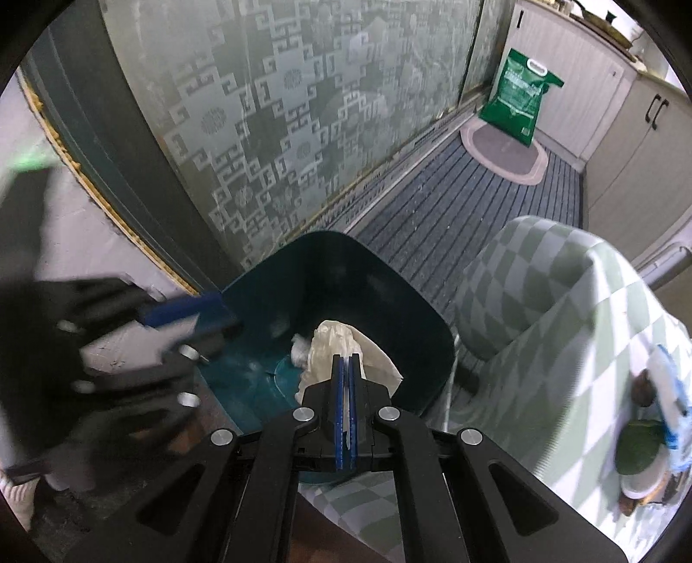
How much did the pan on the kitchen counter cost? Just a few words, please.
Can't tell from the photo.

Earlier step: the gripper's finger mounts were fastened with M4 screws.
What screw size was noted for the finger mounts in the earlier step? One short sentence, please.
The finger mounts were fastened with M4 screws.

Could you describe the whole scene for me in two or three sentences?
A gripper is held over a dark teal bin with something crumpled and whitish in it, and another black gripper is blurred at the left. To the right, a checked cloth hangs down with a few small items lying on top of it. Behind, there is a patterned glass panel, a dark ridged floor with a mat, and pale cabinets with a green bag standing near them.

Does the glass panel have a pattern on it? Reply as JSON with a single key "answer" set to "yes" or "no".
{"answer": "yes"}

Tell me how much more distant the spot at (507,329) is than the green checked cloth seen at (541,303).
4.8 cm

